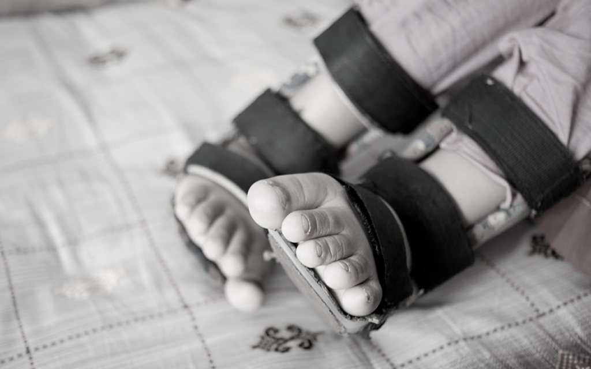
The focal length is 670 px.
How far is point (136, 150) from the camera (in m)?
0.461
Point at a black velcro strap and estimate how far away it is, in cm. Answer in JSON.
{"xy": [516, 142], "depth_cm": 33.8}
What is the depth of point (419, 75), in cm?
37.2
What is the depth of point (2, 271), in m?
0.358
